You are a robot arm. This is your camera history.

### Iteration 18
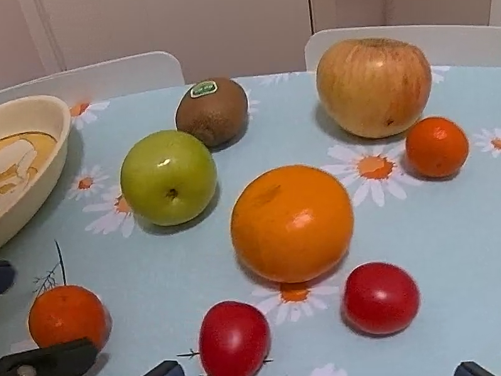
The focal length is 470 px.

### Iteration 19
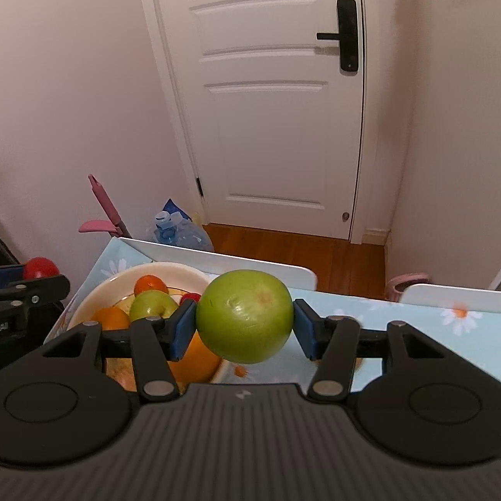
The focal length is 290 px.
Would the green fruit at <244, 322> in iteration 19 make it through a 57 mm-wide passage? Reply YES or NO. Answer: YES.
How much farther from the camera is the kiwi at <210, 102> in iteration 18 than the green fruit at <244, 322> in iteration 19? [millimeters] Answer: 176 mm.
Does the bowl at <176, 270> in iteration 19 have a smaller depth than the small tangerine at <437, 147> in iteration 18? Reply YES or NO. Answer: NO.
